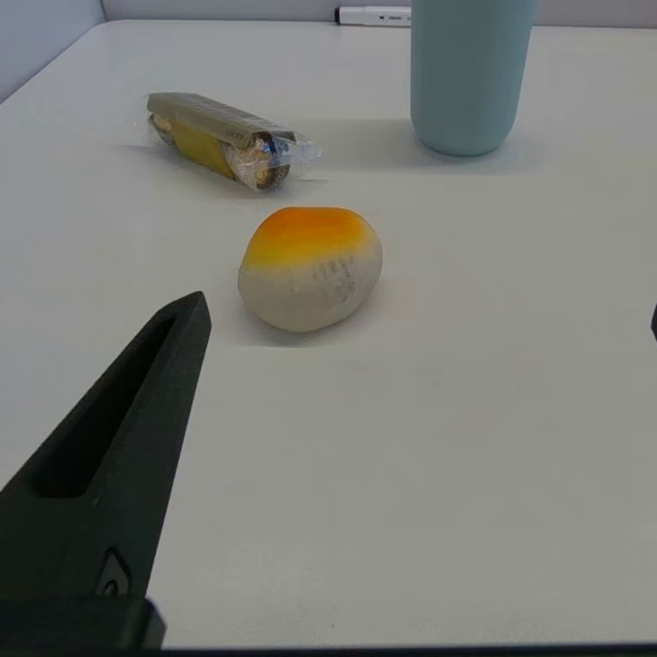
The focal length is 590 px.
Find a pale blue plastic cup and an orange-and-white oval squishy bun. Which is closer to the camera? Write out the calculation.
Pale blue plastic cup: at (469, 33), depth: about 32.0 cm
Orange-and-white oval squishy bun: at (310, 267), depth: about 24.0 cm
Comparison: 24.0 < 32.0
Closer: orange-and-white oval squishy bun
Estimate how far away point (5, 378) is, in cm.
23.8
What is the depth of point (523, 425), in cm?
22.1
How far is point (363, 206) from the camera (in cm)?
33.4
